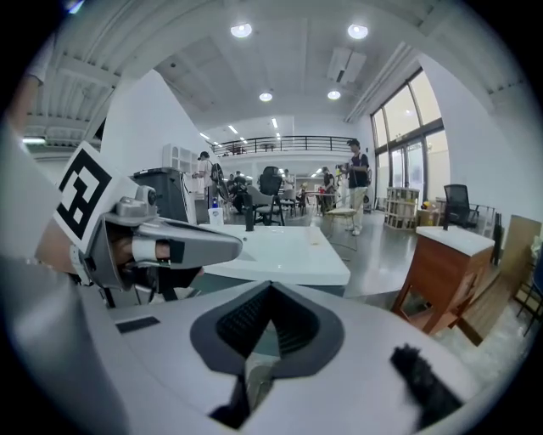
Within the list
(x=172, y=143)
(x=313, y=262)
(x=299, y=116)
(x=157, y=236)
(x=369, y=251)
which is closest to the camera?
(x=157, y=236)

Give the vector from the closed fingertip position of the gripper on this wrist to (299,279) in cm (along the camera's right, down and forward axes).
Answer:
(6.1, 7.8, 15.3)

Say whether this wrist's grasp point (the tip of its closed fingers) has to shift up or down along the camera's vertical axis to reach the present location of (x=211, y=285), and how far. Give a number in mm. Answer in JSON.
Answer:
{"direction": "down", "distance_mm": 128}

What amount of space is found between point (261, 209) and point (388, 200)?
2894 mm

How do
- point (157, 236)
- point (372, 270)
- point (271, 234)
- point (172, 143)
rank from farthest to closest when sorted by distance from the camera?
point (172, 143), point (372, 270), point (271, 234), point (157, 236)

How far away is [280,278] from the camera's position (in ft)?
0.871

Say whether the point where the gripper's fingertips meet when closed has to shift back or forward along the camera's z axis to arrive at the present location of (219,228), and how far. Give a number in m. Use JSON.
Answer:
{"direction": "forward", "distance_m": 0.540}

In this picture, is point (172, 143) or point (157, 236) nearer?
point (157, 236)

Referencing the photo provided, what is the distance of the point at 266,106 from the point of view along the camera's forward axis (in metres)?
5.076

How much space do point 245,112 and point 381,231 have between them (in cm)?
743.4

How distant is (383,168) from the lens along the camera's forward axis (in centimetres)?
391.9

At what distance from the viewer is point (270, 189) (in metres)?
2.224

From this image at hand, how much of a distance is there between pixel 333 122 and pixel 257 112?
152.50 inches

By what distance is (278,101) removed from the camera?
486.8cm

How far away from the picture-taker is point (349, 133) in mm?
5327

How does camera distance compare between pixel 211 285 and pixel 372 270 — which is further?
pixel 372 270

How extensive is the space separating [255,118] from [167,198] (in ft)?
21.439

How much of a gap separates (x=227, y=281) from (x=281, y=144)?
6.844 meters

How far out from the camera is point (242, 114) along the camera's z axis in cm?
537.1

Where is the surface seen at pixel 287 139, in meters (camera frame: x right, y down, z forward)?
(0.659, -4.040, 5.840)

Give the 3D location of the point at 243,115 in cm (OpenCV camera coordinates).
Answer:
(-159.6, -536.9, 540.4)

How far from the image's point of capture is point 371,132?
157.95 inches

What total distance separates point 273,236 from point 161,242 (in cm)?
46.6

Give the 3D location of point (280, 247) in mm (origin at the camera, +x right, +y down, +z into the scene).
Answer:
(21, 93, 419)

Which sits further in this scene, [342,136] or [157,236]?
[342,136]

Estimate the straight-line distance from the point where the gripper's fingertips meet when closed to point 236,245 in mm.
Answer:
52

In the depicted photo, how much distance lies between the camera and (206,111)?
516.9cm
